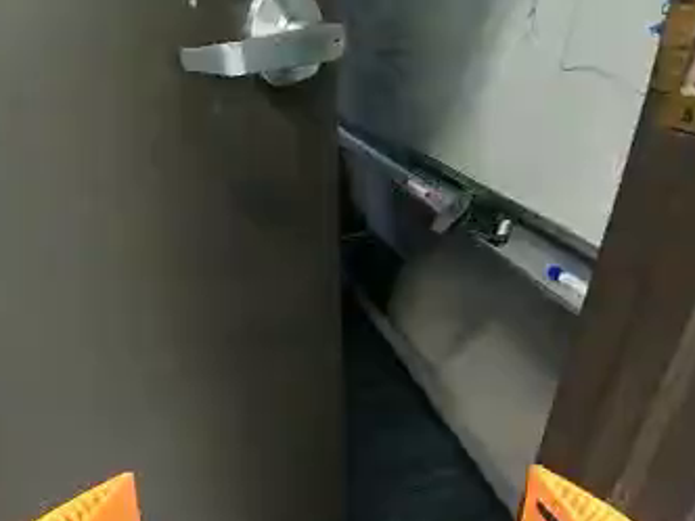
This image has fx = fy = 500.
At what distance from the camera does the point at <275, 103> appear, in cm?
54.6 cm
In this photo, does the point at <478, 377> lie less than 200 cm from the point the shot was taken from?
Yes
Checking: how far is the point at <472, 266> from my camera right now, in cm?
134.0 cm
